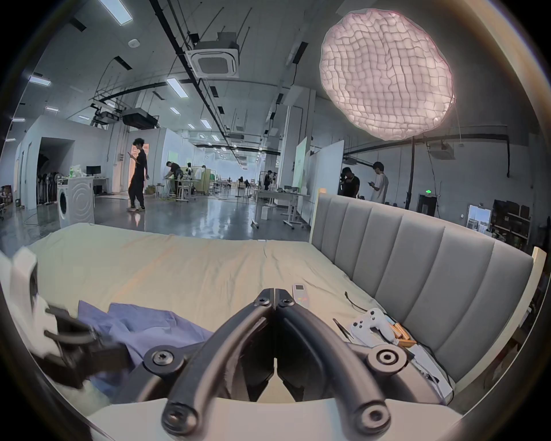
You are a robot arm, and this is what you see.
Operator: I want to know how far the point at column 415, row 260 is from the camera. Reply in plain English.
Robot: Looking through the camera, the point at column 415, row 260 is about 36.1 cm away.
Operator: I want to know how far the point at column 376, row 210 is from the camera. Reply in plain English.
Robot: Looking through the camera, the point at column 376, row 210 is about 55.3 cm away.
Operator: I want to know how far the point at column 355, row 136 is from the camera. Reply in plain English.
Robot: Looking through the camera, the point at column 355, row 136 is about 715.2 cm away.
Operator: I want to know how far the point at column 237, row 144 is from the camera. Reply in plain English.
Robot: Looking through the camera, the point at column 237, row 144 is about 702.1 cm away.
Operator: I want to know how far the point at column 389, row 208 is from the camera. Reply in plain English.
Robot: Looking through the camera, the point at column 389, row 208 is about 50.3 cm away.
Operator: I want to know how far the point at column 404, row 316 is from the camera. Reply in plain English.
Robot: Looking through the camera, the point at column 404, row 316 is about 35.0 cm away.
